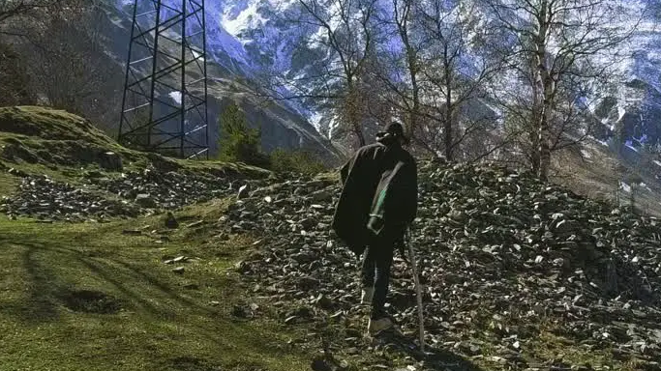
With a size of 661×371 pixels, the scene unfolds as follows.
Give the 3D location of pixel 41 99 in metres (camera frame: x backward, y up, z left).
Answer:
(-47.34, 5.37, 17.84)

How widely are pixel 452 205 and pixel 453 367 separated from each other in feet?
21.2

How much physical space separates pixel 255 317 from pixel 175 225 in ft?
16.4

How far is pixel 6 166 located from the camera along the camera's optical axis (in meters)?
22.3

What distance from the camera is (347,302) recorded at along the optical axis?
9.26m

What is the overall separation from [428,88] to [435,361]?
59.2 ft

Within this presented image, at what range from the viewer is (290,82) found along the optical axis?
20.0 metres

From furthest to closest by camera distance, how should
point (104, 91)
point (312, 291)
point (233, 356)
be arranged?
point (104, 91)
point (312, 291)
point (233, 356)

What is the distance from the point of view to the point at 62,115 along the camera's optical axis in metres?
29.9

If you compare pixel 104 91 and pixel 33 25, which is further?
pixel 104 91

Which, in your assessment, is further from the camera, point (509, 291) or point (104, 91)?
point (104, 91)

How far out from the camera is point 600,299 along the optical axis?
35.7ft

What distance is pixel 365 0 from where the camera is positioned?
85.3ft

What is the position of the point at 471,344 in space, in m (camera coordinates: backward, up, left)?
(-8.42, -1.80, -1.61)

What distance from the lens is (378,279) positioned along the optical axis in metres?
8.25

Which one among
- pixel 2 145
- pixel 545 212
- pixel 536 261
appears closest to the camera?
pixel 536 261

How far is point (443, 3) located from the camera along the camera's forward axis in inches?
963

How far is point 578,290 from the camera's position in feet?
35.9

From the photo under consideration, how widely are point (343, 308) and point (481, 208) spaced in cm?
528

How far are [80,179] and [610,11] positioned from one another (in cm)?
1633

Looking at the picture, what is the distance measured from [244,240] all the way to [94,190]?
9294 mm

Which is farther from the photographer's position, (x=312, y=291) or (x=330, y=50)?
(x=330, y=50)

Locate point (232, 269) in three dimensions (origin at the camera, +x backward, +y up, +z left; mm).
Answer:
(-10734, -1188, 1378)
